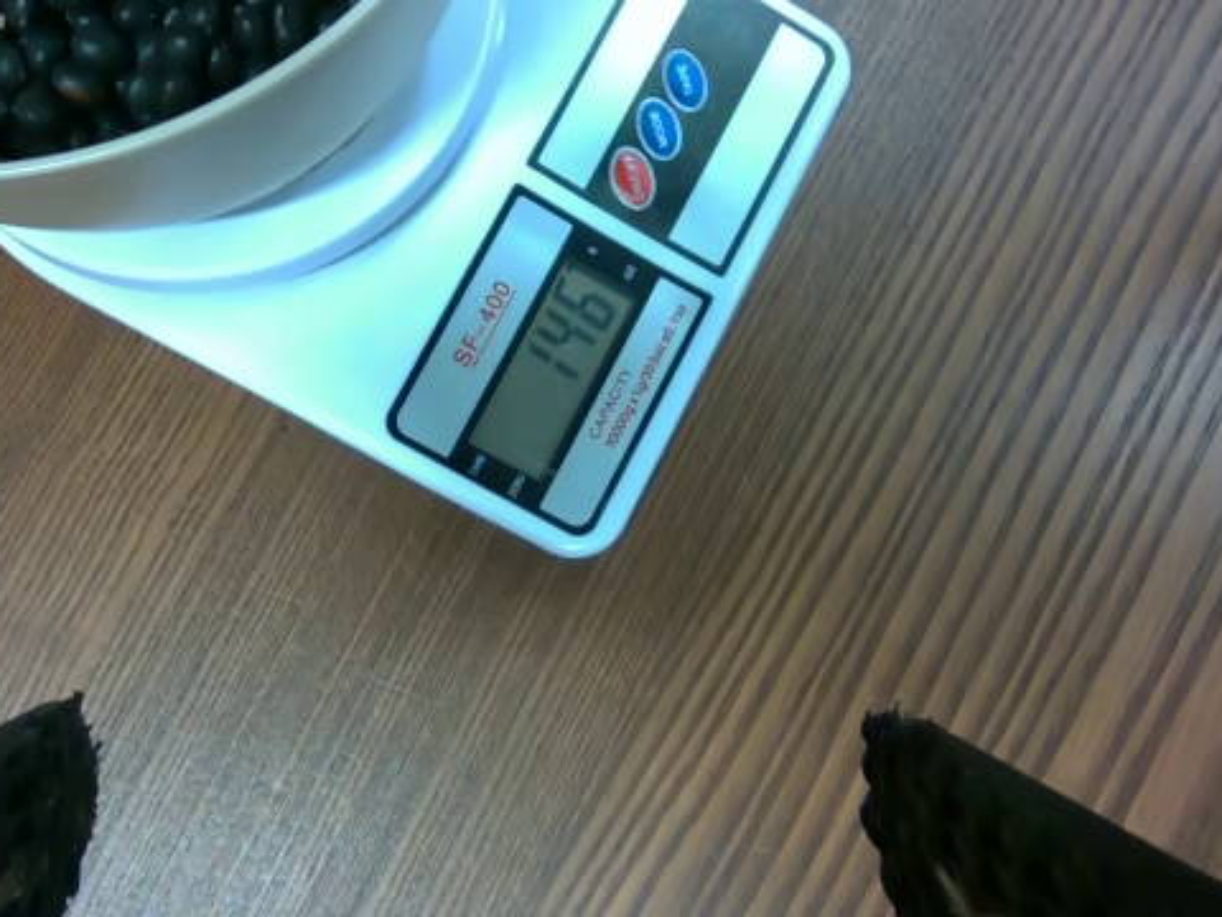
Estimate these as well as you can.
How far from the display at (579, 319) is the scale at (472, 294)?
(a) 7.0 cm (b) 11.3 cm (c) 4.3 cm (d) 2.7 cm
d
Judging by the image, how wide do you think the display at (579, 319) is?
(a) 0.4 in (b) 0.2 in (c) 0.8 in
c
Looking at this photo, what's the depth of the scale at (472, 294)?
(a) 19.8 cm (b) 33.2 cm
a
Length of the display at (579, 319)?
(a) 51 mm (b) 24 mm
a
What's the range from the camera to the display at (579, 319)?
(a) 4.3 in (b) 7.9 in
b
